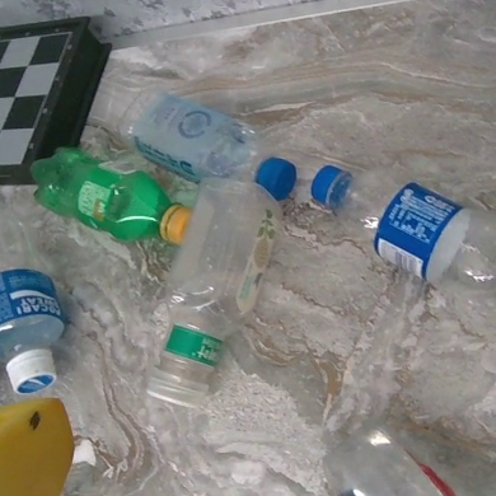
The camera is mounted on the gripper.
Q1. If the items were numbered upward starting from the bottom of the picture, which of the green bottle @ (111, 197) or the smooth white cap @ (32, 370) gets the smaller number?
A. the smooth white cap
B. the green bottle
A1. A.

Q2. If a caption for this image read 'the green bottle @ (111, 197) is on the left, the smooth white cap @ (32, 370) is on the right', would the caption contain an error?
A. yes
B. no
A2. A.

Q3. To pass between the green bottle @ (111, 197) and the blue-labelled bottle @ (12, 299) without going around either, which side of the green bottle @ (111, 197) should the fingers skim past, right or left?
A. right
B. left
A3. B.

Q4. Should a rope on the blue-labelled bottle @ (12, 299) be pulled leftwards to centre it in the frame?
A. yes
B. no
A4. B.

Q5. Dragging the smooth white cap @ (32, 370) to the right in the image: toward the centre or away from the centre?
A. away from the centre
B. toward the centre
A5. B.

